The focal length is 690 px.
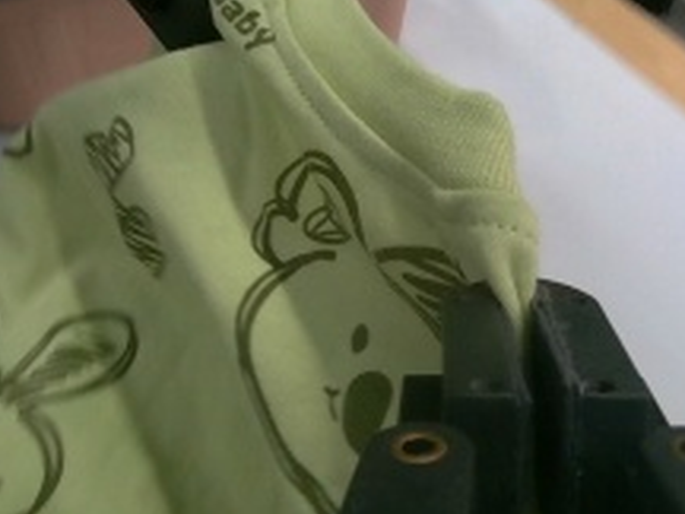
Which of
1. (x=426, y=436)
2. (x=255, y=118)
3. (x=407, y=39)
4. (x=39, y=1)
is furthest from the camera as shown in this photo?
(x=407, y=39)

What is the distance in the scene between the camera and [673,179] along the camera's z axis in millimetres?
374

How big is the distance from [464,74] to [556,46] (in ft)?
0.267

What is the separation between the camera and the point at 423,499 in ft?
0.202

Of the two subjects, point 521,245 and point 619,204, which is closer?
point 521,245

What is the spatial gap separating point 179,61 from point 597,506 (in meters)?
0.140

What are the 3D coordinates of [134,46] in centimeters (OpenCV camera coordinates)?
(-9.9, -10.3, 36.4)

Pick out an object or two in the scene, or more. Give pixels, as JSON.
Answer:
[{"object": "cloth", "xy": [99, 347]}]

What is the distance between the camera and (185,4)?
17.3 centimetres

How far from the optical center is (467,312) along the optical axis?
98 mm

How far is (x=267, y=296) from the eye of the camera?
162 millimetres

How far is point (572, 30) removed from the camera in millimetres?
476

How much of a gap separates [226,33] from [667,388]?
0.231 meters

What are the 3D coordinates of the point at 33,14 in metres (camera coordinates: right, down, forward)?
(-0.133, -0.106, 0.333)

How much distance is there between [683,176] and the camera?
37.7 centimetres

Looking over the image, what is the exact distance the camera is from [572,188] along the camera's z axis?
365mm

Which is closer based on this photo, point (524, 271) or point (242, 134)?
point (524, 271)
